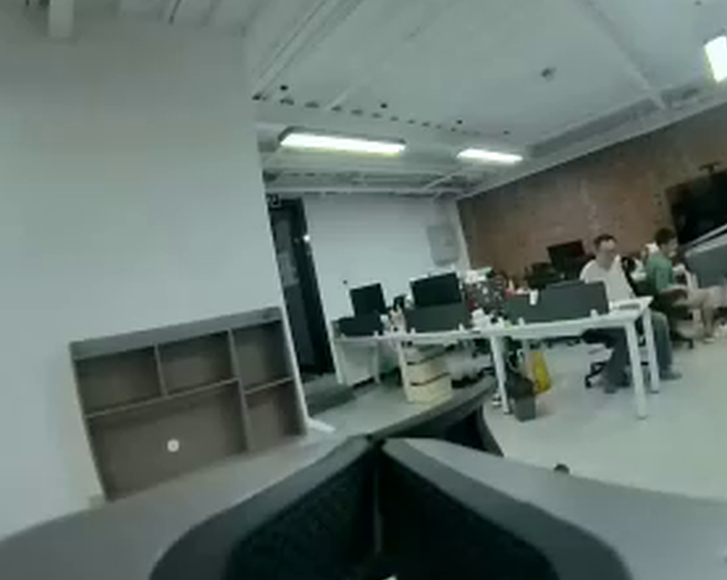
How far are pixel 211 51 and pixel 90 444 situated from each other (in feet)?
6.61

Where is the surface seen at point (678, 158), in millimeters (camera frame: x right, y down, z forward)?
(3841, -1507, 3923)

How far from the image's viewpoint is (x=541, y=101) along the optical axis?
3751 millimetres

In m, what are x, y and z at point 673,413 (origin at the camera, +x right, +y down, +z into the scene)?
(2.165, 0.914, 2.367)

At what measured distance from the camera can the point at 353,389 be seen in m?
5.10

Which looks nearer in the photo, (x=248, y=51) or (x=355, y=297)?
(x=248, y=51)

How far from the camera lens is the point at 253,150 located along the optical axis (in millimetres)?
1990

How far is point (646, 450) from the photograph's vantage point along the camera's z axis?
206.8 centimetres

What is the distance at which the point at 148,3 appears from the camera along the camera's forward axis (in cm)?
158.5

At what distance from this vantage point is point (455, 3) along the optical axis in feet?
6.69

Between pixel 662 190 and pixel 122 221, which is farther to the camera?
pixel 662 190

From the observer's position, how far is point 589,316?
8.679 ft

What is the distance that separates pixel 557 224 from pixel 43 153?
5.49 metres

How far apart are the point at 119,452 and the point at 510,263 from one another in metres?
5.29

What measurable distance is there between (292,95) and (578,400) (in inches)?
137.20

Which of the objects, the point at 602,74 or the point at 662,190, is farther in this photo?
the point at 662,190

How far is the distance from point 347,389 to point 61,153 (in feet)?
13.34

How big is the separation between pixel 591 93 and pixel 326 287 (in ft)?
12.52

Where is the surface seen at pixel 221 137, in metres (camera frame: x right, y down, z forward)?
(-0.734, -0.777, 1.881)

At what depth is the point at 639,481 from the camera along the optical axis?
1.81 meters

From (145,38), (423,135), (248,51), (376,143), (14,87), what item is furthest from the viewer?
(423,135)

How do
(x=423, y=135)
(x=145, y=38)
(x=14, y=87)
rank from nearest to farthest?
(x=14, y=87)
(x=145, y=38)
(x=423, y=135)

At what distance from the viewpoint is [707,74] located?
327.5 centimetres
